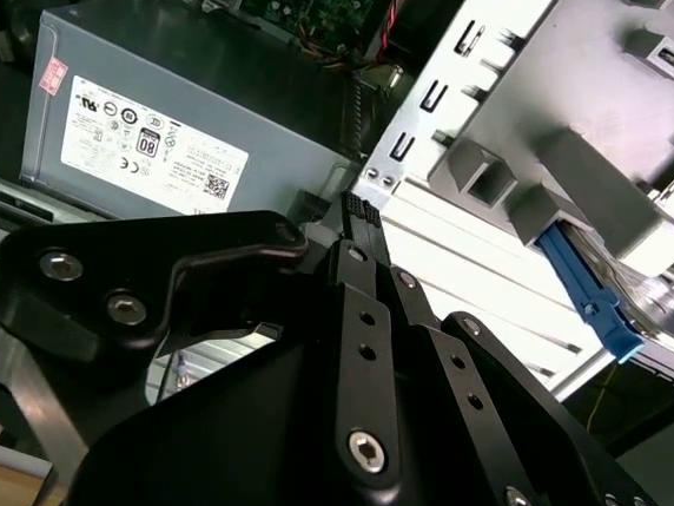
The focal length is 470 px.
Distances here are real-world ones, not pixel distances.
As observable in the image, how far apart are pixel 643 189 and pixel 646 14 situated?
0.125 meters

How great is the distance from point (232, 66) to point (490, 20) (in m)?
0.122

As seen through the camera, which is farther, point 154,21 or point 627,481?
point 154,21

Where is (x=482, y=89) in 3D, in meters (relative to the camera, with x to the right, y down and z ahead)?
(0.104, -0.117, 0.335)

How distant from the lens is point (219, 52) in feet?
0.759

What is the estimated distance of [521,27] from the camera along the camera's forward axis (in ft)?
1.024

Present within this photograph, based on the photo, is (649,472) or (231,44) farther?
(649,472)

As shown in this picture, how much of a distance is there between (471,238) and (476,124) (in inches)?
4.07

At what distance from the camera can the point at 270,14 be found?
29.4 centimetres

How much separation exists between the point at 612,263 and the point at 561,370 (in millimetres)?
216

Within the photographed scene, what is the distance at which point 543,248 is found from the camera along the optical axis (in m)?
0.348

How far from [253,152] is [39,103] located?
0.093 meters

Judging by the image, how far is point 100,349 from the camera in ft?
0.215

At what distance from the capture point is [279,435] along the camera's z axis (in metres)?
0.069

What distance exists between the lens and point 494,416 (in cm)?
8.5

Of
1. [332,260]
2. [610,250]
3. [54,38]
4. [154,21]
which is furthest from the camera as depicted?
[610,250]

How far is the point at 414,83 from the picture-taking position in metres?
0.171

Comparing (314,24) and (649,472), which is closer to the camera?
(314,24)

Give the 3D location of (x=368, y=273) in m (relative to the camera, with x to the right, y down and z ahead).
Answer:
(0.008, 0.005, 0.119)

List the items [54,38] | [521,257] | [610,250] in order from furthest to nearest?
[521,257]
[610,250]
[54,38]

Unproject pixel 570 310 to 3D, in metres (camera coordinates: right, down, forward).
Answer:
(0.221, 0.055, 0.446)

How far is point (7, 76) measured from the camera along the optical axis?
308 mm
